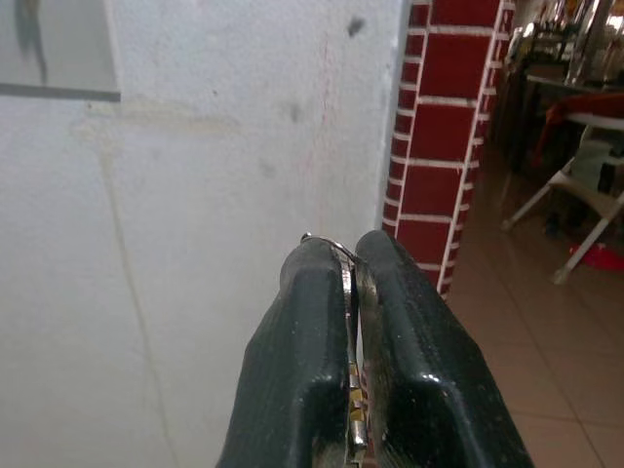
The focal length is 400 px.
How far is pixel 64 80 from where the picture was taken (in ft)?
1.267

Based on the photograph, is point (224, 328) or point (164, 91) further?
point (224, 328)

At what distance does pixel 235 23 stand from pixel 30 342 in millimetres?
529

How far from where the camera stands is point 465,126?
1.062 ft

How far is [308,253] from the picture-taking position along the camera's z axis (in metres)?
0.084

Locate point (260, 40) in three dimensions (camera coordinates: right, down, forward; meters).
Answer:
(-0.045, -0.169, 0.348)

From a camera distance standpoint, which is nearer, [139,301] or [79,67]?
[79,67]

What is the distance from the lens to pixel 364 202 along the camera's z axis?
15.72 inches

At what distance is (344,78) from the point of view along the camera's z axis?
35.2 centimetres

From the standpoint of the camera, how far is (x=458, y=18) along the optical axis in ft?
0.953

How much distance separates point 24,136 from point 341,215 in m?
0.349

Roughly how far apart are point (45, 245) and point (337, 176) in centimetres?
37.2

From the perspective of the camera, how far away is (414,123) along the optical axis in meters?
0.329

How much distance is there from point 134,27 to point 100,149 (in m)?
0.130

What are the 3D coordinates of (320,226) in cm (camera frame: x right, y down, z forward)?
(0.9, -0.5, 41.9)

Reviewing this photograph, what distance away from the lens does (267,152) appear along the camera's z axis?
0.393 meters

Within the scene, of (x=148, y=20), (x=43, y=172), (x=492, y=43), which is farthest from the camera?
(x=43, y=172)

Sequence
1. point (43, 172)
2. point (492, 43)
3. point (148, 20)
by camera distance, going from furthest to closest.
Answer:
point (43, 172) > point (148, 20) > point (492, 43)

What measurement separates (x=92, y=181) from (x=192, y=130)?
139 mm

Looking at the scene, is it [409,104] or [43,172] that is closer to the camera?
[409,104]

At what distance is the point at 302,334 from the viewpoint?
0.201ft

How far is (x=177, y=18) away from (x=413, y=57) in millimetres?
209

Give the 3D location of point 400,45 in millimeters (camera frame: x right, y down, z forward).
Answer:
(74, -157, 332)
